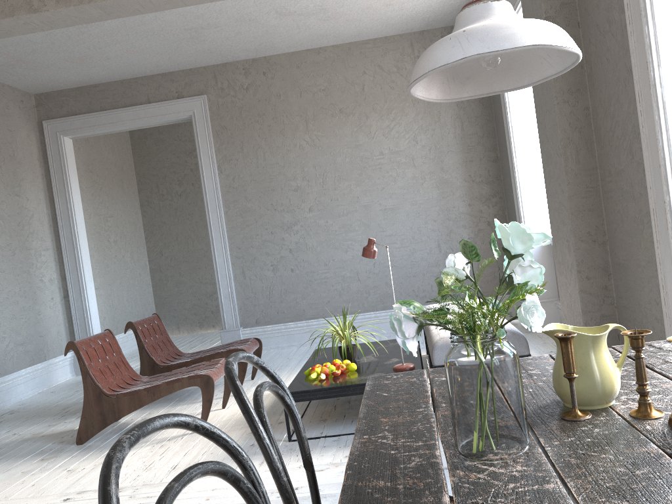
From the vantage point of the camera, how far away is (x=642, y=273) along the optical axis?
9.67 ft

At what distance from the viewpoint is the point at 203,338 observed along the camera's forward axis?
837cm

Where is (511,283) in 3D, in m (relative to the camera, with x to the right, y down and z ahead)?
(0.28, 0.06, 1.08)

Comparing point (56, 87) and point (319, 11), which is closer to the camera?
point (319, 11)

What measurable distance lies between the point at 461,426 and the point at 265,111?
235 inches

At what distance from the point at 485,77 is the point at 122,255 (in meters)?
7.83

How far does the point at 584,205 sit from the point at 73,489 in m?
3.26

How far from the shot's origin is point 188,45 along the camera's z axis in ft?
19.3

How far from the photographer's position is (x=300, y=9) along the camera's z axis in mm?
5368

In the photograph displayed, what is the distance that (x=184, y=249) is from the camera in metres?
9.08

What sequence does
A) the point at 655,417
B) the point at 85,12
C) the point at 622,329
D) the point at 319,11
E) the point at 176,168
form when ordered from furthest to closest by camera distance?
1. the point at 176,168
2. the point at 319,11
3. the point at 85,12
4. the point at 622,329
5. the point at 655,417

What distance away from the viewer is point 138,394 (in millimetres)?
3926

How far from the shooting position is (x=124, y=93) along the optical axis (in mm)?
6654

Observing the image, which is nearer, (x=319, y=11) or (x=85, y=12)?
(x=85, y=12)

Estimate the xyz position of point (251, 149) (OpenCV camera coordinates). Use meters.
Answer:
(-1.24, -1.16, 6.57)

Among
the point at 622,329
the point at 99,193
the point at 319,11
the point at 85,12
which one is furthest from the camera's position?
the point at 99,193

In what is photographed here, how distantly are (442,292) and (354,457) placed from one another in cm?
36

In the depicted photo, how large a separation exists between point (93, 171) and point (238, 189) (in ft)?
8.44

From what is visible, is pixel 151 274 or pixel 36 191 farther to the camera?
pixel 151 274

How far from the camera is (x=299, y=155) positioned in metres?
6.54

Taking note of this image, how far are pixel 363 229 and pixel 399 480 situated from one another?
18.3ft

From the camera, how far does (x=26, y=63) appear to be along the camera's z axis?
5.77 m

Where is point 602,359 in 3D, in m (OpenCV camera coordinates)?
(0.49, 0.22, 1.19)
